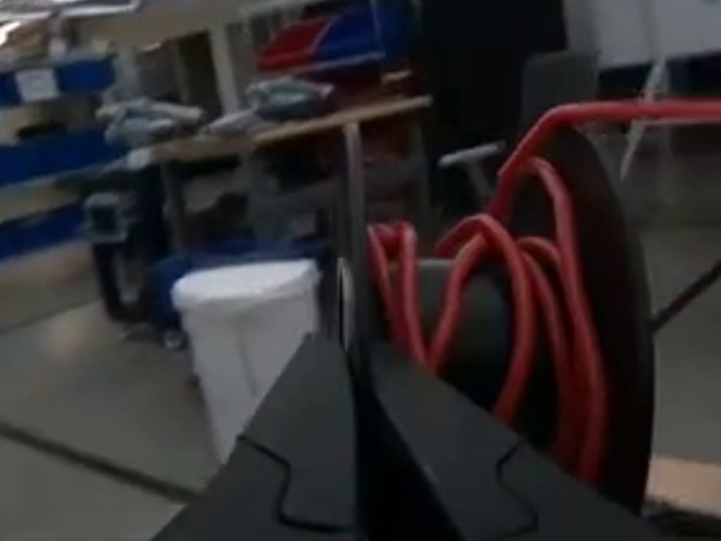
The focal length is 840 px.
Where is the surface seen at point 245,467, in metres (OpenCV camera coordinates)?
(-0.010, 0.016, 0.069)

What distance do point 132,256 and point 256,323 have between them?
5.267ft

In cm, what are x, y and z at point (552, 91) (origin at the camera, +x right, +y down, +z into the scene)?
(68.3, -64.5, 303.0)

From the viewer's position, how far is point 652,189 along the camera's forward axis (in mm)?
4758

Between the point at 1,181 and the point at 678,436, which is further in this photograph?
the point at 1,181

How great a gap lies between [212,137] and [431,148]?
3.187 ft

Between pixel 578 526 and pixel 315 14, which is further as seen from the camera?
pixel 315 14

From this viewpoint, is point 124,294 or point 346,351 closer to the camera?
point 346,351

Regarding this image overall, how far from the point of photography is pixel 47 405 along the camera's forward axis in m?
3.496

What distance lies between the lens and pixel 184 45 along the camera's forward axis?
576.6 cm

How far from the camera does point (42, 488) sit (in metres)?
2.745

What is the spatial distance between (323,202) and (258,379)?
122.7cm

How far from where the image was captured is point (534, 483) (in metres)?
0.069

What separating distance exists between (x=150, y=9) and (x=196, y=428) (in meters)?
3.880

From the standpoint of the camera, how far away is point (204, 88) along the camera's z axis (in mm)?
5812

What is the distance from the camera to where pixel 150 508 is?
2508mm

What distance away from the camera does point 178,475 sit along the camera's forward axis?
270.8cm

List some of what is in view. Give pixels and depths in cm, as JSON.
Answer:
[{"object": "coil", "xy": [524, 310], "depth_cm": 13.4}]
